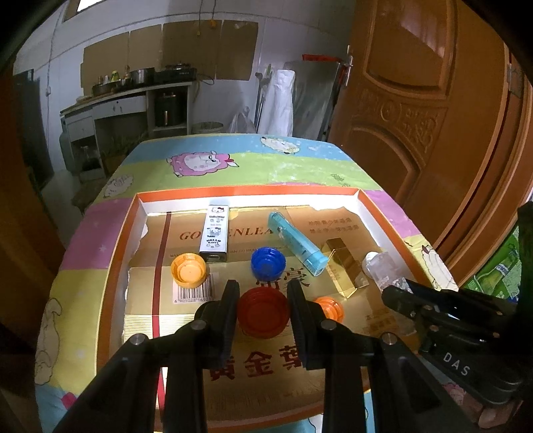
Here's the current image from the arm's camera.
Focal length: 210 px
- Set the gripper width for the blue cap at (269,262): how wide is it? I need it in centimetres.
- Around 3.0 centimetres
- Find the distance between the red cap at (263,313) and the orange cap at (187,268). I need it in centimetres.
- Around 8.4 centimetres
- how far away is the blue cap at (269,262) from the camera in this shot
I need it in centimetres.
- Around 17.5 centimetres
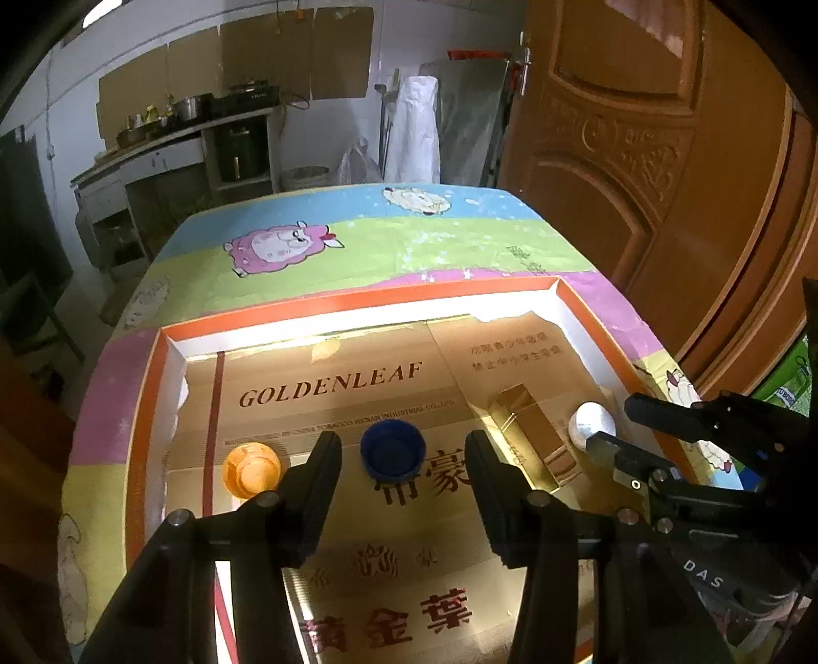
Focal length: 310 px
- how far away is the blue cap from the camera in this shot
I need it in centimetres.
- Around 14.6 centimetres
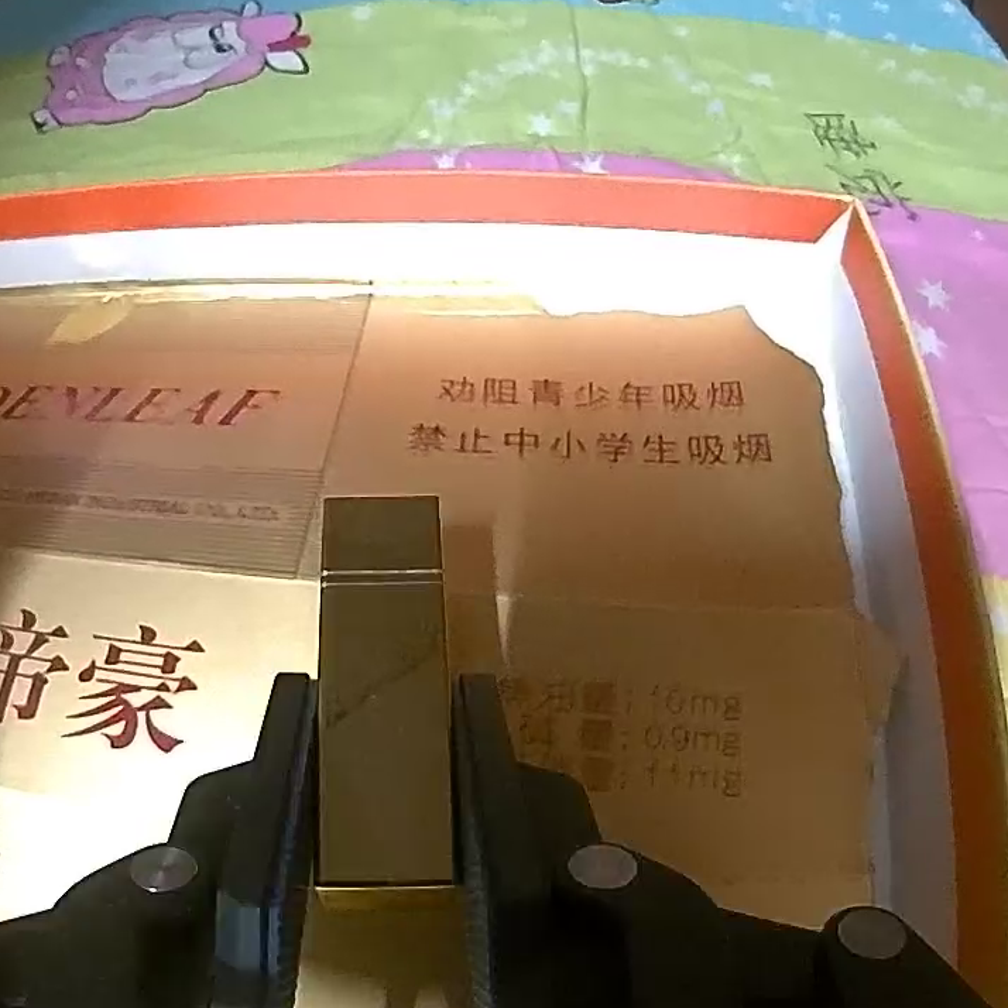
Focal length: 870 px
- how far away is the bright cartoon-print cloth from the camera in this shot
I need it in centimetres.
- Around 26.5 centimetres
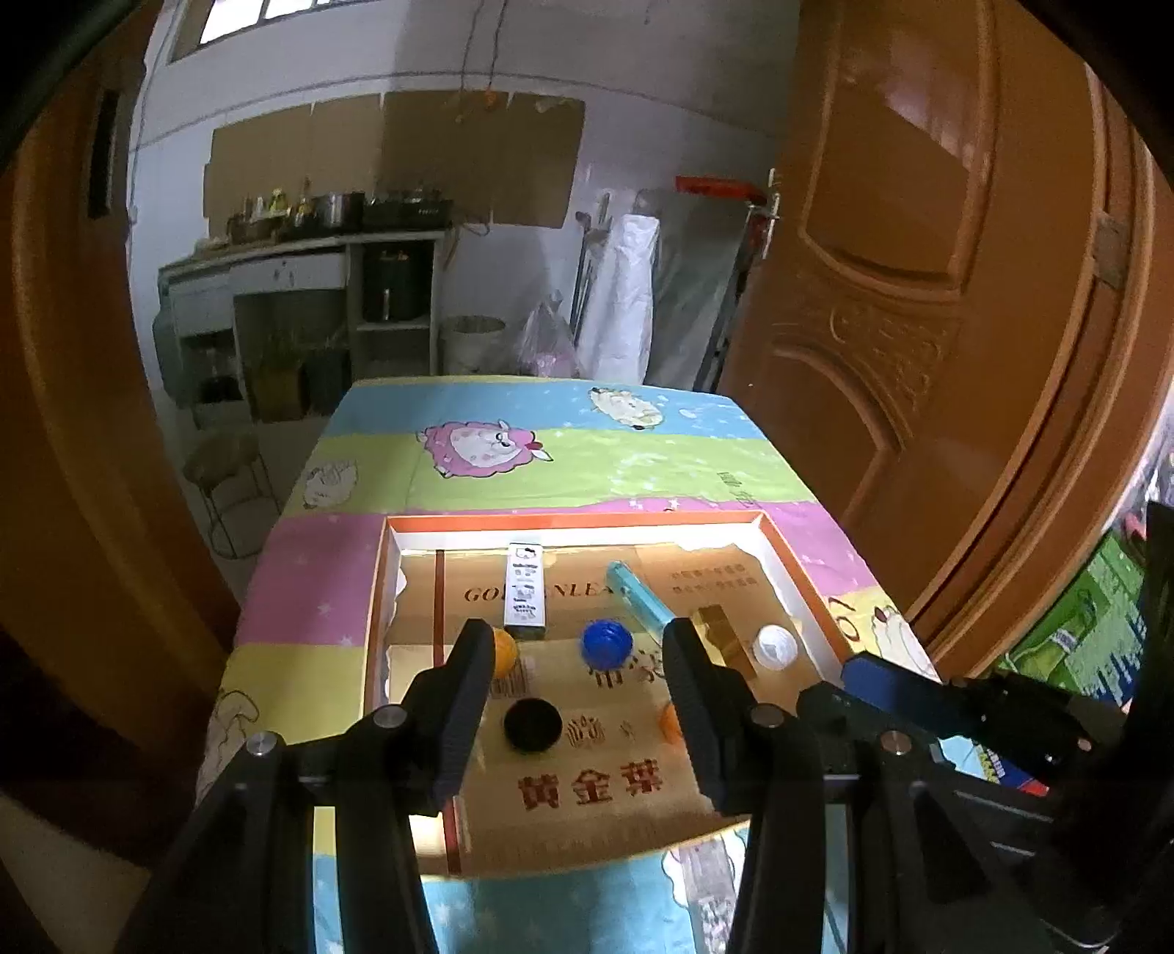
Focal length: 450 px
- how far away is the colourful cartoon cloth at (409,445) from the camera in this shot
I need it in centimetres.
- Around 42.2 centimetres
